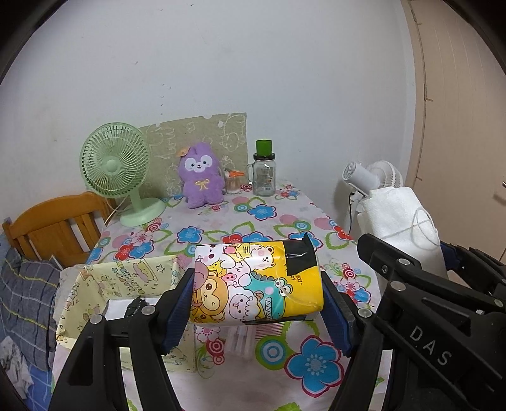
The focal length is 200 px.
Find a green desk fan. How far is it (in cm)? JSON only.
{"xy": [117, 171], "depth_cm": 40.2}
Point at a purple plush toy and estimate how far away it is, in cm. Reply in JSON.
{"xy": [199, 177], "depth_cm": 59.2}
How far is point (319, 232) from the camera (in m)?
0.479
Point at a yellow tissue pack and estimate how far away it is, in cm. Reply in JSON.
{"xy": [256, 281], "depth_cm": 9.9}
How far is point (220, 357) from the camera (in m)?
0.227
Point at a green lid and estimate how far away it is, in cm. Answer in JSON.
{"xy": [264, 148], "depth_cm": 59.1}
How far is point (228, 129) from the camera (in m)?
0.652
